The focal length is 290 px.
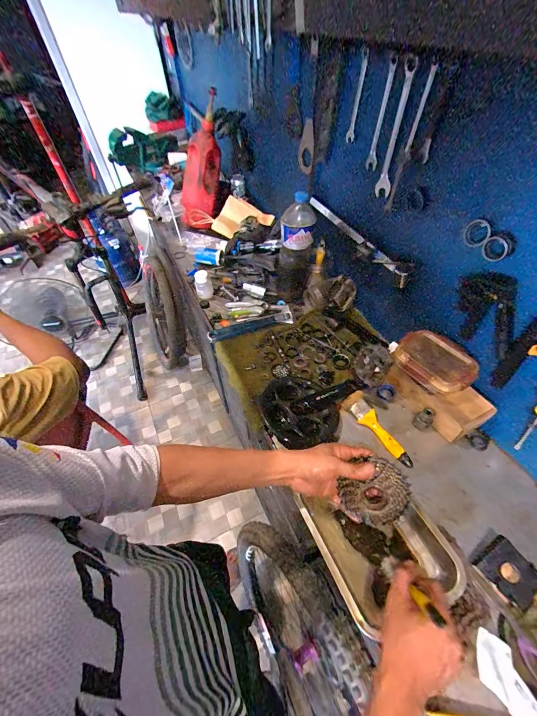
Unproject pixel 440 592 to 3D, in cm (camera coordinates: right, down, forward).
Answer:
(25.8, 35.2, 44.3)

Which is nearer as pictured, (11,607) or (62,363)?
(11,607)

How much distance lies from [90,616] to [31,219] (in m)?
1.517

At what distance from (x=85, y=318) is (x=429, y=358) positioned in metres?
2.073

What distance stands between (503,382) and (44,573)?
26.65 inches

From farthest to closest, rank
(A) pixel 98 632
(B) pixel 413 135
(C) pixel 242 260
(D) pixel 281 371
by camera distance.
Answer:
(C) pixel 242 260 → (D) pixel 281 371 → (B) pixel 413 135 → (A) pixel 98 632

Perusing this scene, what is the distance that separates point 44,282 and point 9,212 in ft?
2.349

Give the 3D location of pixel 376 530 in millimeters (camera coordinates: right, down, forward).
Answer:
(188, 303, 515)

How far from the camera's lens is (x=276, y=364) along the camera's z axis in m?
0.767

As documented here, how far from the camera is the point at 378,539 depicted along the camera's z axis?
0.506 m

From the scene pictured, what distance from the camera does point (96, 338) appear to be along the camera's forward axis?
1.942 metres

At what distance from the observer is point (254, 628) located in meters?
1.048

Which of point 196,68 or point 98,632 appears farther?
point 196,68

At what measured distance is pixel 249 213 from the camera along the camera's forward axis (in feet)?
3.748

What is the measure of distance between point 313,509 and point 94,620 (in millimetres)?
396

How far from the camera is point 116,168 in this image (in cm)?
149.7

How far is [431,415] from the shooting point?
61.7 cm

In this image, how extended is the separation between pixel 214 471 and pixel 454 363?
47.3cm

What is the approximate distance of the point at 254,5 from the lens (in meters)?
0.457

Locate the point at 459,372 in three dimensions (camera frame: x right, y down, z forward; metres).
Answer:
(0.348, 0.027, 0.550)

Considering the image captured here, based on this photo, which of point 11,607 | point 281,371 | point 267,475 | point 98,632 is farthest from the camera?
point 281,371

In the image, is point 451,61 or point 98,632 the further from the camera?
point 451,61

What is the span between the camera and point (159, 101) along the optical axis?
160.0 centimetres
